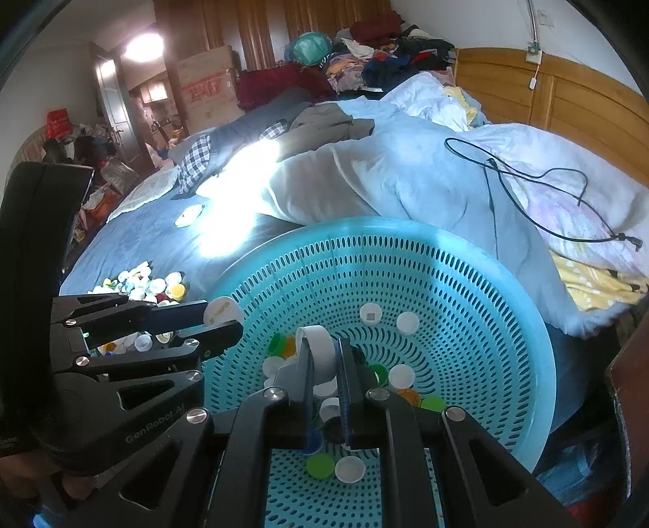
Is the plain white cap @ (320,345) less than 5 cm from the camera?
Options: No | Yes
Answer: No
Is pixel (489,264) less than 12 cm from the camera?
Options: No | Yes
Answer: No
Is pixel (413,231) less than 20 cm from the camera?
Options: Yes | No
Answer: No
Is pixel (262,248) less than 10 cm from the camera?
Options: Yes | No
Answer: No
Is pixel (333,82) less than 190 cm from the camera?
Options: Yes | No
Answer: Yes
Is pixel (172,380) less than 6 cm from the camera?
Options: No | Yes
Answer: No
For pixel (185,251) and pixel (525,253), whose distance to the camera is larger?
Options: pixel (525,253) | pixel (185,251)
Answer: pixel (185,251)
